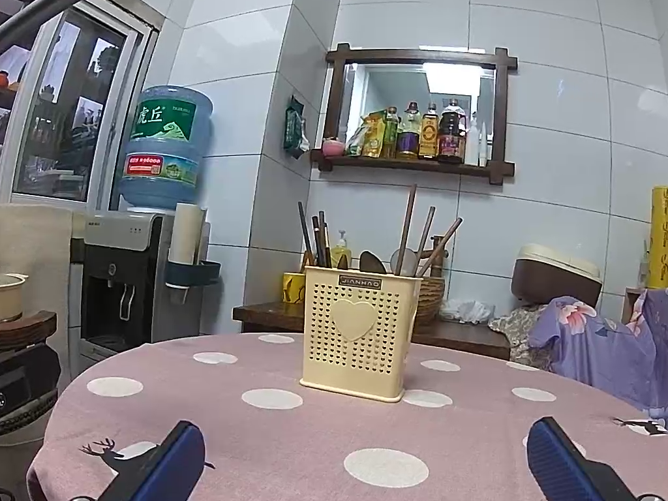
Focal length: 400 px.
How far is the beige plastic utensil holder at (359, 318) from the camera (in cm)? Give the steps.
Actual span ≈ 13.2 cm
Edge pixels: (305, 327), (409, 341)
Span in pixels = sqrt((409 - 305)^2 + (341 - 327)^2) = 105 px
Distance from the camera = focal length * actual span / span in pixels = 400 * 13.2 / 105 = 50.3 cm
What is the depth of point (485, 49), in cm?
133.2
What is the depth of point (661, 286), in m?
1.055
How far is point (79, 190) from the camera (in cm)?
105.1
